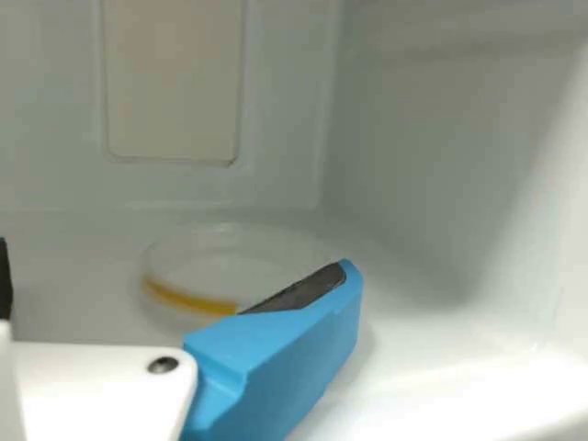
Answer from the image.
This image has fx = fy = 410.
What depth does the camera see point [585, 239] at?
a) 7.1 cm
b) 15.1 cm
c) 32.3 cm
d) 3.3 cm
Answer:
b) 15.1 cm
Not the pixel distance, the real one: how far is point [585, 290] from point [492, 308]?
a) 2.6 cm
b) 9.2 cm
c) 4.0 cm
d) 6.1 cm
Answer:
c) 4.0 cm
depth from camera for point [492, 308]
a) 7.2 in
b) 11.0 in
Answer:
a) 7.2 in
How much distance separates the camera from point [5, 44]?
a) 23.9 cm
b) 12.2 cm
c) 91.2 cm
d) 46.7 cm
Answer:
a) 23.9 cm
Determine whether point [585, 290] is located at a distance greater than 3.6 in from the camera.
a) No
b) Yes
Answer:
b) Yes
